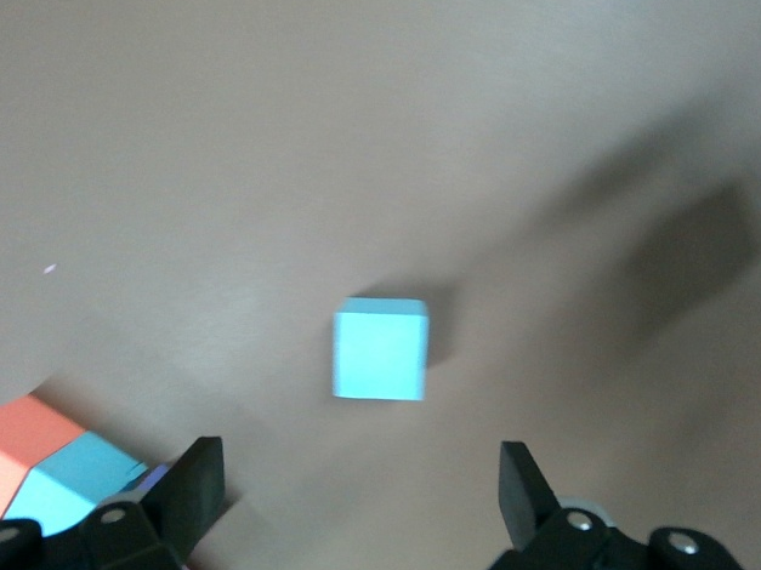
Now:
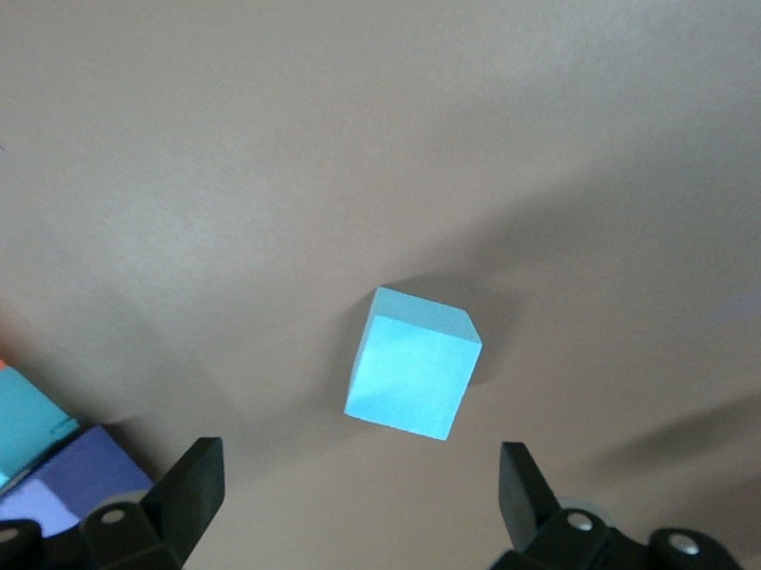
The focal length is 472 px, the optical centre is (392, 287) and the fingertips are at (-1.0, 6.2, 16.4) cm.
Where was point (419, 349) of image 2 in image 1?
[380, 331]
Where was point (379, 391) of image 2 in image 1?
[357, 371]
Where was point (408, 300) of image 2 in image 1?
[371, 301]
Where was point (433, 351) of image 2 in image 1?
[391, 329]
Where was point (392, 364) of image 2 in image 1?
[362, 347]
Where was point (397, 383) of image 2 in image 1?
[370, 361]
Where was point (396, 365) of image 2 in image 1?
[365, 348]
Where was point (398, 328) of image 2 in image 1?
[358, 318]
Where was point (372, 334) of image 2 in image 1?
[342, 329]
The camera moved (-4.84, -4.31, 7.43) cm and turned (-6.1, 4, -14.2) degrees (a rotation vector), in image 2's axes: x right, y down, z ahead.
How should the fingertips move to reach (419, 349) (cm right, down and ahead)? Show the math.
Match in image 1: (380, 331)
Lens distortion: small
Corrected for the turn = (380, 331) rotated by (6.1, -4, 14.2) degrees = (343, 273)
Disparity in x = 343 − 419 = -76 px
Pixels from centre = 343 − 392 = -49 px
Depth = (focal length × move right − pixels from centre × move ahead) ÷ disparity = (472 × (-4.84) − (-49) × 7.43) ÷ (-76) = (-2284.48 − (-364.07)) ÷ (-76) = -1920.41 ÷ (-76) = 25.3 cm
Right of the camera = (x − centre x) × depth ÷ focal length = (419 − 392) × 25.3 ÷ 472 = 1.4 cm
Down from the camera = (y − centre y) × depth ÷ focal length = (349 − 287) × 25.3 ÷ 472 = 3.3 cm
From the fingertips = (right, down, depth) − fingertips = (1.4, 3.3, 25.3) − (-1.0, 6.2, 16.4) = (2.4, -2.9, 8.9) cm
Between the fingers? no
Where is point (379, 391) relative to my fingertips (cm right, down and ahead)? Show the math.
Match in image 1: (357, 371)
Lens distortion: small
Corrected for the turn = (357, 371) rotated by (6.1, -4, 14.2) degrees = (311, 306)
Disparity in y = 306 − 391 = -85 px
Pixels from centre = 306 − 287 = 19 px
Depth = (focal length × move down − pixels from centre × move ahead) ÷ disparity = (472 × (-4.31) − 19 × 7.43) ÷ (-85) = (-2034.32 − 141.17) ÷ (-85) = -2175.49 ÷ (-85) = 25.6 cm
Right of the camera = (x − centre x) × depth ÷ focal length = (379 − 392) × 25.6 ÷ 472 = -0.7 cm
Down from the camera = (y − centre y) × depth ÷ focal length = (391 − 287) × 25.6 ÷ 472 = 5.6 cm
From the fingertips = (right, down, depth) − fingertips = (-0.7, 5.6, 25.6) − (-1.0, 6.2, 16.4) = (0.3, -0.6, 9.2) cm
Between the fingers? no
